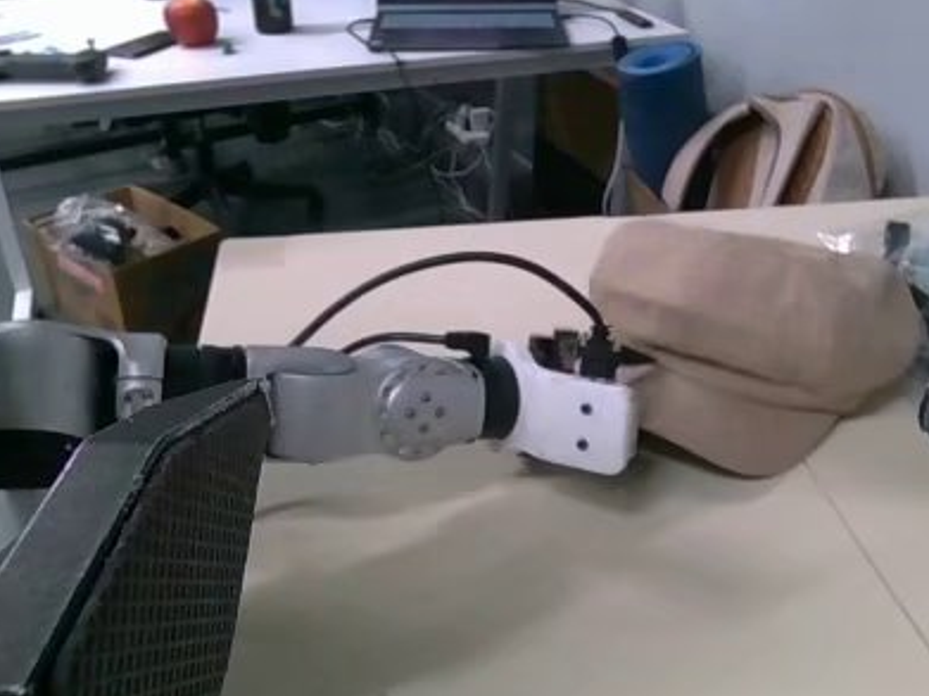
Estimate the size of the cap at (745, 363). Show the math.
Physical span ≈ 15.3 cm
Edges: (726, 468), (770, 237)
Apparent span = √((770 − 726)² + (468 − 237)²) = 235 px
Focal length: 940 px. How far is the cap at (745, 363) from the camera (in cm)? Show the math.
Distance from the camera = focal length × physical span ÷ apparent span = 940 × 15.3 ÷ 235 = 61.2 cm
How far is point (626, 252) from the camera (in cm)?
59.9
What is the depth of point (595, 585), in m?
0.48
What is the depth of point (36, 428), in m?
0.39
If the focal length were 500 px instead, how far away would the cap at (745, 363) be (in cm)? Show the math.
Distance from the camera = focal length × physical span ÷ apparent span = 500 × 15.3 ÷ 235 = 32.6 cm
